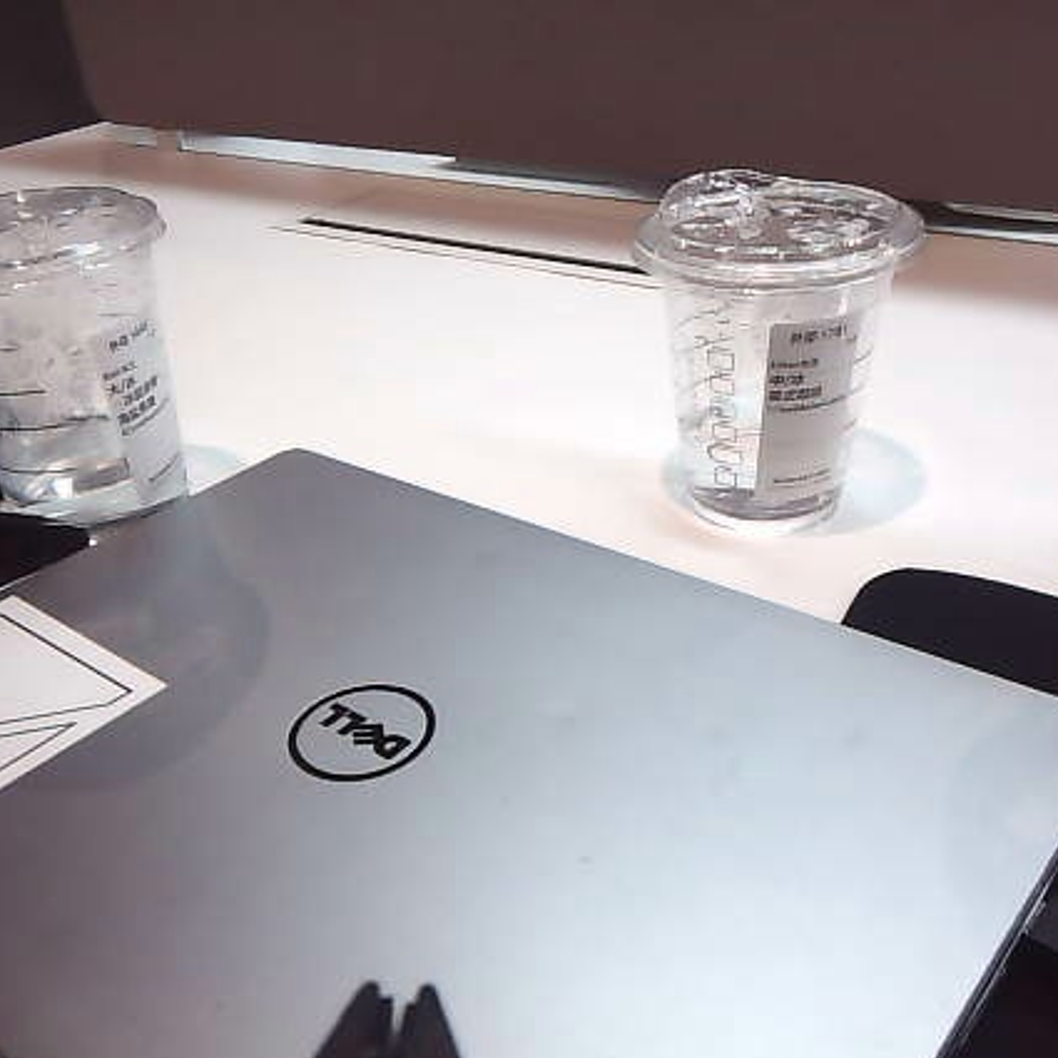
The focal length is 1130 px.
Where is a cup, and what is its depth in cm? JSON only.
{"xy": [28, 285], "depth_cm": 36.6}
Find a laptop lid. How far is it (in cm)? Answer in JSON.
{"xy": [708, 852], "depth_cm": 25.9}
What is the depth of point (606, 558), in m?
0.368
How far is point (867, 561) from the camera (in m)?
0.398
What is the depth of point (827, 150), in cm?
70.0
